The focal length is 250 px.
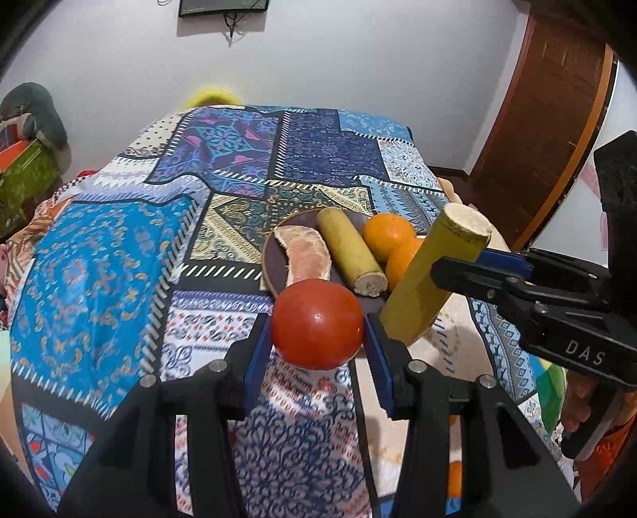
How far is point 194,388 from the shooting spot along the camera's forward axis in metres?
0.061

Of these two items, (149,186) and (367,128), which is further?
(367,128)

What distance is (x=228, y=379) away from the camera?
0.070 metres

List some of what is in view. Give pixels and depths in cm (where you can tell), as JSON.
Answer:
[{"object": "red tomato", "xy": [317, 324], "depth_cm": 10.3}, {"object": "wooden door", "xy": [546, 120]}, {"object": "dark brown plate", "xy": [270, 259], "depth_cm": 22.7}, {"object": "pomelo segment", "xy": [303, 255], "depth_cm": 22.8}, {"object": "patchwork cloth", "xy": [100, 255]}]

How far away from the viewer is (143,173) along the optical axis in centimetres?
28.5

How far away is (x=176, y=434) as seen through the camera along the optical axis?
122 millimetres

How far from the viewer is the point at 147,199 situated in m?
0.257

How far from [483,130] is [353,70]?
1367 millimetres

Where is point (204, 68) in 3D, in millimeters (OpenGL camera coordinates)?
(-533, 873, -788)

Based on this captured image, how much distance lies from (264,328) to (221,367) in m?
0.033

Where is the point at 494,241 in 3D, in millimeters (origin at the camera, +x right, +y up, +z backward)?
(313, 28, -357)

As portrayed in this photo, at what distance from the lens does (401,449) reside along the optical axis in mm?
143

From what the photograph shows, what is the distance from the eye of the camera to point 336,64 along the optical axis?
38.63 inches

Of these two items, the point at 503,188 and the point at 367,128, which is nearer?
the point at 367,128

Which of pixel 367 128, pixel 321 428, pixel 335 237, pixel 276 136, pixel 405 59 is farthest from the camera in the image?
pixel 405 59

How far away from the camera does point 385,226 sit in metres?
0.258

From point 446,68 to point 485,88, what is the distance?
1.719 feet

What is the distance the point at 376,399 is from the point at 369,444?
4.0 centimetres
